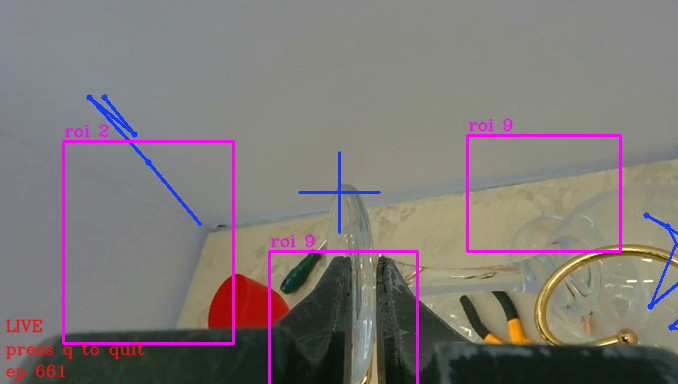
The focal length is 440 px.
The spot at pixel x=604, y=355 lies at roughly 31 mm from the camera.
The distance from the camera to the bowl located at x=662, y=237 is 409 mm.
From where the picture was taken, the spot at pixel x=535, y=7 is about 319 mm away.
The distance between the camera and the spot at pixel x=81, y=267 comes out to 849 mm.
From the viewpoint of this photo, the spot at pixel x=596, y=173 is 490 mm away.
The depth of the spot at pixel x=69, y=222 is 847 mm.
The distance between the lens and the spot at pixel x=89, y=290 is 854 mm.
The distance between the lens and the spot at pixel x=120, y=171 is 836 mm.
